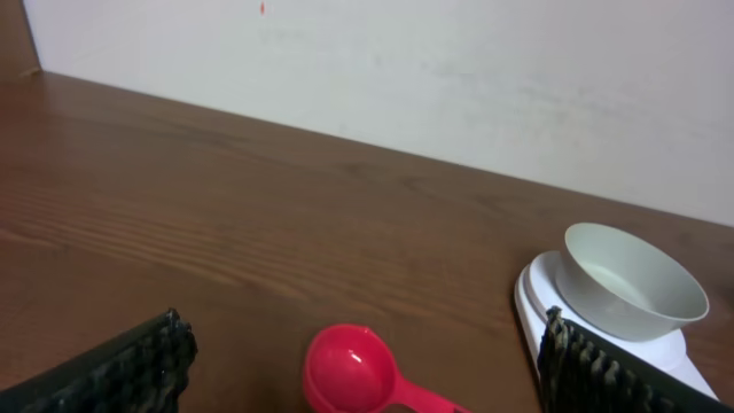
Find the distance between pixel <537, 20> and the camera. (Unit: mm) 509
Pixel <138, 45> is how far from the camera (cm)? 56.4
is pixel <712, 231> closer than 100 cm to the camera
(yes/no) Yes
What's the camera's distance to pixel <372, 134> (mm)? 614
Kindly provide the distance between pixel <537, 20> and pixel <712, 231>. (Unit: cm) 47.6
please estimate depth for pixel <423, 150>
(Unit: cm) 62.3
